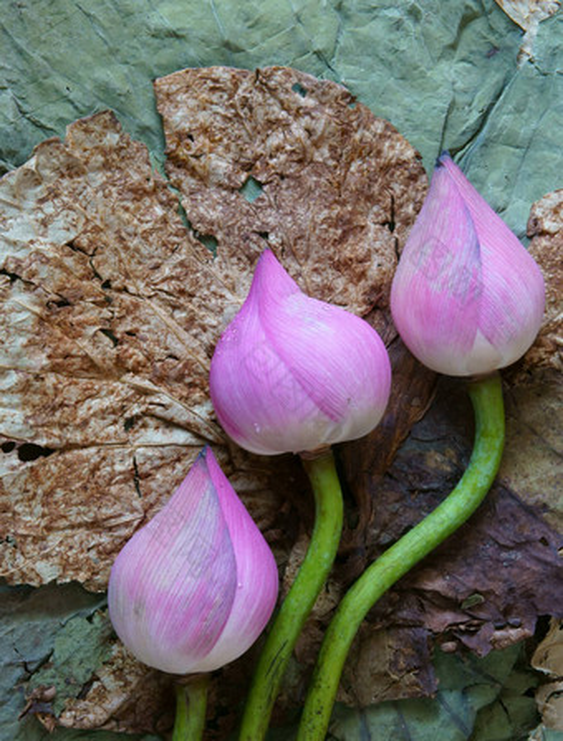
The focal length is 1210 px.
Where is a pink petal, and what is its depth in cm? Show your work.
Position in the image: (247, 576)
Opposite edges: (209, 449), (244, 652)
Size in the image = √((244 − 209)² + (652 − 449)²) = 206 px
Real size ≈ 8.6 cm
Depth = focal length × real size ÷ size in the image = 1210 × 8.6 ÷ 206 = 50.5 cm
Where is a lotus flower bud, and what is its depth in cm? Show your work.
Position in the image: (194, 578)
Opposite edges: (169, 670), (211, 450)
Size in the image = √((211 − 169)² + (670 − 450)²) = 224 px
Real size ≈ 9.2 cm
Depth = focal length × real size ÷ size in the image = 1210 × 9.2 ÷ 224 = 49.7 cm
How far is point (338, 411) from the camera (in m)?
0.513
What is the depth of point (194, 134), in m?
0.579
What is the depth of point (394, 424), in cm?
57.6
